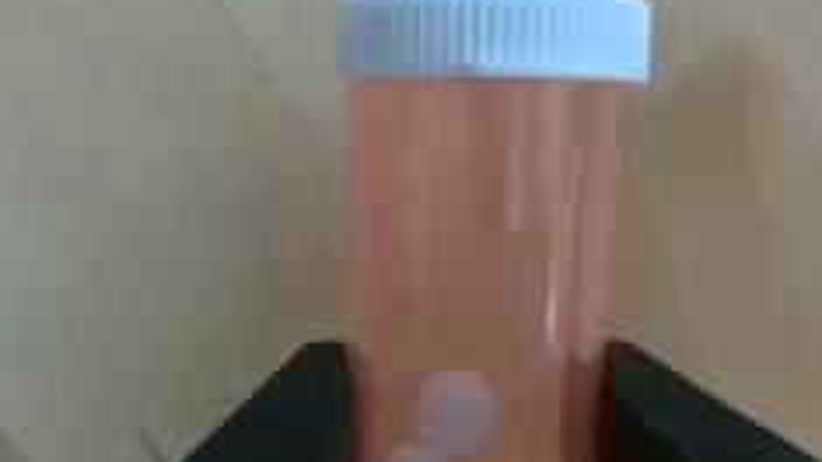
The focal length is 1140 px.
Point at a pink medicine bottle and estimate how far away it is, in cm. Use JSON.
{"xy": [487, 71], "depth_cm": 8.9}
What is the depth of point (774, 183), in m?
0.120
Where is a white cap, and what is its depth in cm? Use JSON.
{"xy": [428, 29], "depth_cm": 8.9}
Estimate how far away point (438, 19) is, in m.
0.089
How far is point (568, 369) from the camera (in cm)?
9.4
